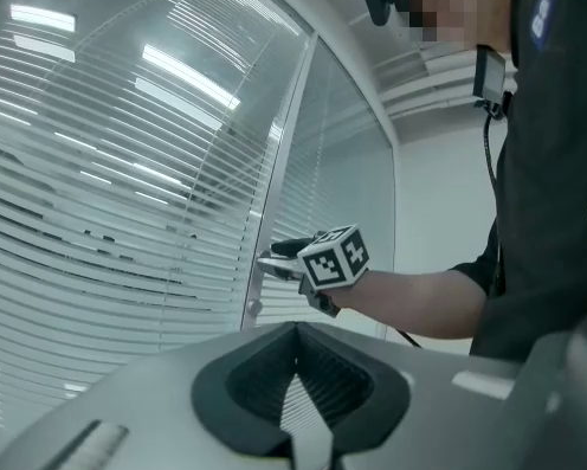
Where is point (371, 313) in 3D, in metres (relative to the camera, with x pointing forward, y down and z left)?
(0.245, 0.119, -0.118)

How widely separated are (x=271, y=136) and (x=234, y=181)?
130 millimetres

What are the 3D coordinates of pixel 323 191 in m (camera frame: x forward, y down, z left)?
(0.469, -0.118, -0.081)

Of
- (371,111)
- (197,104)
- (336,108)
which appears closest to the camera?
(197,104)

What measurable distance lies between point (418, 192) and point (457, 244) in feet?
1.31

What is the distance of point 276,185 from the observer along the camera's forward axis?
13.00 inches

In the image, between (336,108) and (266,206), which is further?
(336,108)

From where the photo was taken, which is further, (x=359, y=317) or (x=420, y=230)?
(x=420, y=230)

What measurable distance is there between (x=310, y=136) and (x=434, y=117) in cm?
140.8

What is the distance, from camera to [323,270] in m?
0.24

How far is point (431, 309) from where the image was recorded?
0.20 metres

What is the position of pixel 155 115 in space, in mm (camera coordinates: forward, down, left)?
(212, -189, 219)

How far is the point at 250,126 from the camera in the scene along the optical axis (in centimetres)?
31.9

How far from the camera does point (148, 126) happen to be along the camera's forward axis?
211 mm

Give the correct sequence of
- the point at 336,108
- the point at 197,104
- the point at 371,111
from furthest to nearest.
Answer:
the point at 371,111, the point at 336,108, the point at 197,104

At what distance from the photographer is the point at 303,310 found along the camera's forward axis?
1.276ft

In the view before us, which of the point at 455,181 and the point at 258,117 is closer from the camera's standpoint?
the point at 258,117

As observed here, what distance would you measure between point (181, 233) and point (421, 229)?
1.11m

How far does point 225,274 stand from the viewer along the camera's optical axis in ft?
0.91

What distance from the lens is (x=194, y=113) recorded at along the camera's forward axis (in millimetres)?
255

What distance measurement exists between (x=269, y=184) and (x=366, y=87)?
3.048 ft

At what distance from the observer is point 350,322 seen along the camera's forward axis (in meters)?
0.55

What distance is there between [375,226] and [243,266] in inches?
23.47
